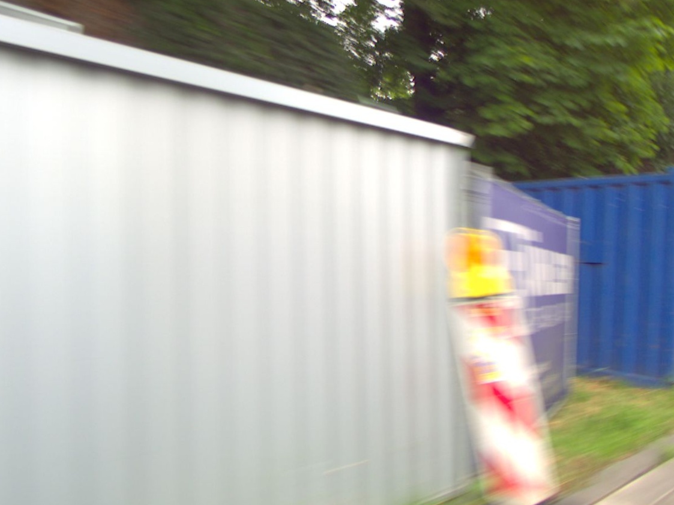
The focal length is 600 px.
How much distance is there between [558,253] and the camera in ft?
18.3

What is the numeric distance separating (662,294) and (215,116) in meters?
6.15

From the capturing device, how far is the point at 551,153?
15.4 meters

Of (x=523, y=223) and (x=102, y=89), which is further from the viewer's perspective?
(x=523, y=223)

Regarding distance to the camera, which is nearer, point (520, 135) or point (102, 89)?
point (102, 89)

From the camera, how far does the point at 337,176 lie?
9.44 feet

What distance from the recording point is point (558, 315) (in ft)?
18.3

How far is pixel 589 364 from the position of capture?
7416 mm

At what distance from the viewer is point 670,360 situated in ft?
22.4

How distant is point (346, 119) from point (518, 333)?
2.03m

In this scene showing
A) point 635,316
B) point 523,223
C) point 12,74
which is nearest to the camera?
point 12,74

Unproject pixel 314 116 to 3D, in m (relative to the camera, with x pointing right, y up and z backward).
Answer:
(-0.11, 0.62, -2.82)

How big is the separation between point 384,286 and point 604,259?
5112 mm

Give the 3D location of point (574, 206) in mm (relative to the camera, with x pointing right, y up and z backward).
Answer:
(2889, 542, -7622)

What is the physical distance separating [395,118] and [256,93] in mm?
899

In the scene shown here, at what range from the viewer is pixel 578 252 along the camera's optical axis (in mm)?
7542

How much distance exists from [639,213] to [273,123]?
18.9ft

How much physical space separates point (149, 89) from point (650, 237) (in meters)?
6.41

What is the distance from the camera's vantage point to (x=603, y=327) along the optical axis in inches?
288

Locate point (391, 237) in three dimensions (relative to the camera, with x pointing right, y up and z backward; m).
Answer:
(0.27, 0.07, -3.11)

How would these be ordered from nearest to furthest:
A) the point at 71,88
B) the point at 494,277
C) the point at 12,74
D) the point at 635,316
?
the point at 12,74, the point at 71,88, the point at 494,277, the point at 635,316

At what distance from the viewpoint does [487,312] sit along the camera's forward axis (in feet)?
10.8

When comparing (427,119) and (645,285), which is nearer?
(427,119)
